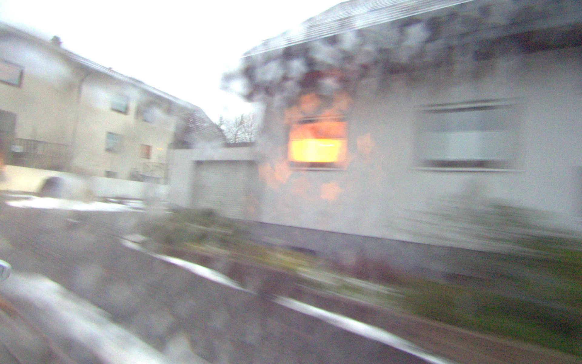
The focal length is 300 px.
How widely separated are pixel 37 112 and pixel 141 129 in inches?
262

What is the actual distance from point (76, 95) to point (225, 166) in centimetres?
1452

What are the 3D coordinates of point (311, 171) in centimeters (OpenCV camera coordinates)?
(39, -36, 605)

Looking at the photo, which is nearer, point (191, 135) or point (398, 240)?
point (398, 240)

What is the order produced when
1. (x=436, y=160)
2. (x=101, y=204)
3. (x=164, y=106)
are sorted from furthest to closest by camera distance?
(x=164, y=106) → (x=101, y=204) → (x=436, y=160)

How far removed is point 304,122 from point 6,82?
20.4 m

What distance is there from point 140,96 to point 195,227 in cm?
2232

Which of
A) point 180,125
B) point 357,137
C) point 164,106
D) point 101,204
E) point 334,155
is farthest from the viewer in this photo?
point 180,125

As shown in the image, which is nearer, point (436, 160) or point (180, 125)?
point (436, 160)

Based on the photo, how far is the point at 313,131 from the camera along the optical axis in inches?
298

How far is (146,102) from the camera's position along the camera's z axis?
2435cm

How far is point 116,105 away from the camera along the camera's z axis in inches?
824

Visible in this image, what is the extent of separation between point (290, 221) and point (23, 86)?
20750 mm

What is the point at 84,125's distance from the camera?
19.2 meters

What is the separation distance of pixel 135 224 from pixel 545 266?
8070 mm

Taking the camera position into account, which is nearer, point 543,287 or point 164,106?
point 543,287

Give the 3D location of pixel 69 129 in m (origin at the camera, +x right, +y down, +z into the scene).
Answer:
(-14.40, -3.75, 19.35)

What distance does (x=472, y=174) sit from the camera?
461cm

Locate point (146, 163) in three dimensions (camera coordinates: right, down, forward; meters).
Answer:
(-12.00, -2.12, 24.57)

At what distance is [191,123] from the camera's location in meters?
29.7

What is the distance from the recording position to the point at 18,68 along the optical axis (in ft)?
57.7

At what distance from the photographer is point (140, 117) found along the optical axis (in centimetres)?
2391

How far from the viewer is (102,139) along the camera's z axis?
66.0ft
